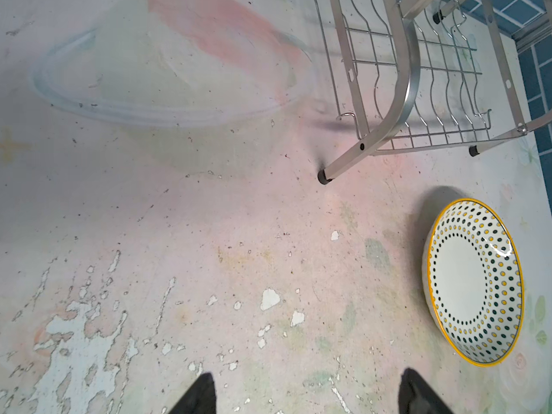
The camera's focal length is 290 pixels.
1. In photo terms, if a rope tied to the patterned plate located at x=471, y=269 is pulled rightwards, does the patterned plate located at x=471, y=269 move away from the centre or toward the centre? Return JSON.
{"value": "away from the centre"}
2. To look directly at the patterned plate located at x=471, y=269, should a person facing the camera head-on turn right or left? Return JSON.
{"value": "left"}
